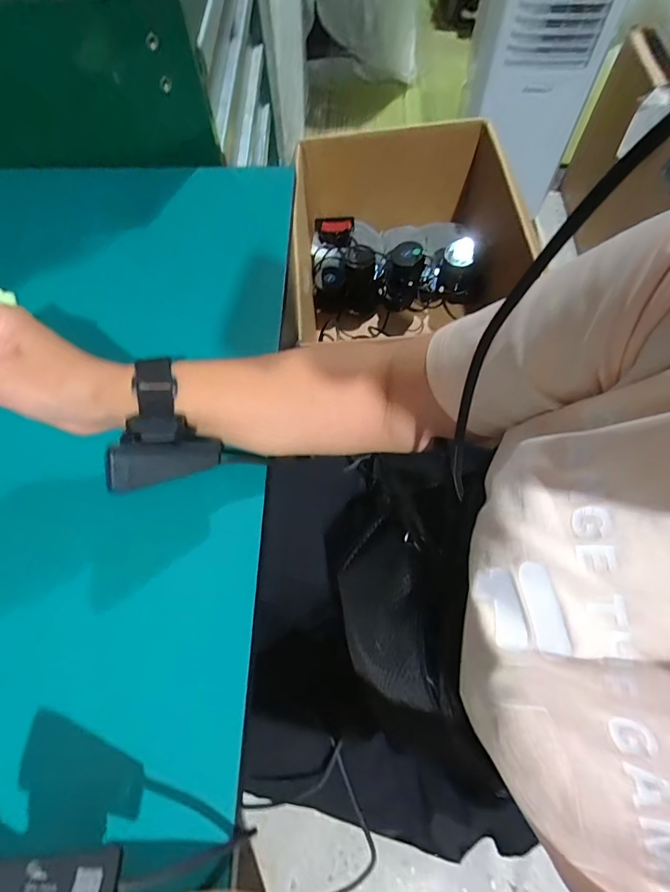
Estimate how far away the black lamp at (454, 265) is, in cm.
96.6
